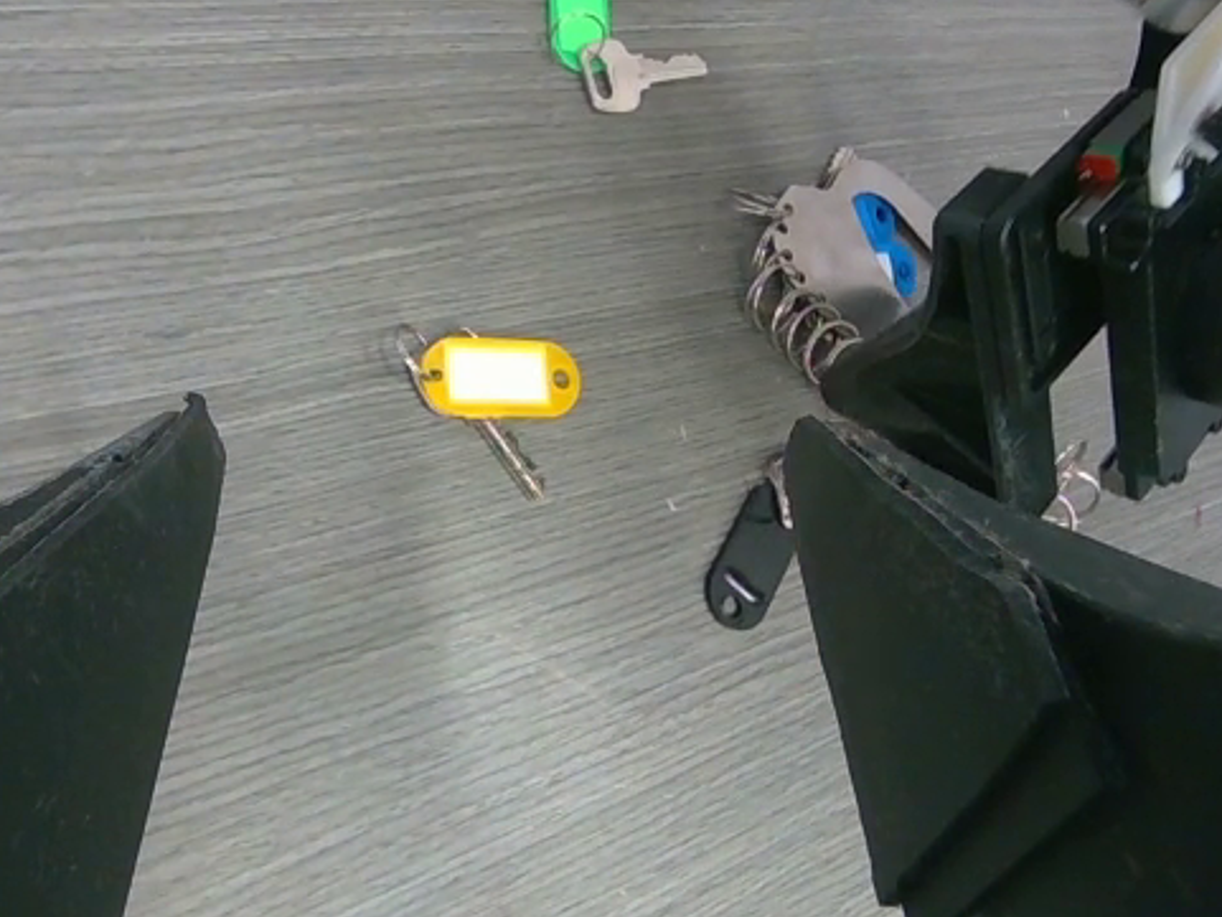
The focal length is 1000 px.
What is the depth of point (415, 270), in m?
0.278
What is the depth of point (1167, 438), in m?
0.228
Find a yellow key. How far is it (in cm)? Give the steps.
Pixel: (476, 379)
Edge pixels: (499, 339), (499, 417)
Span in the image = 417 - 339 = 78 px
Real span: about 2.2 cm
Depth = focal length * real span / span in the image = 1000 * 2.2 / 78 = 28.2 cm
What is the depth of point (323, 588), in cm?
24.3
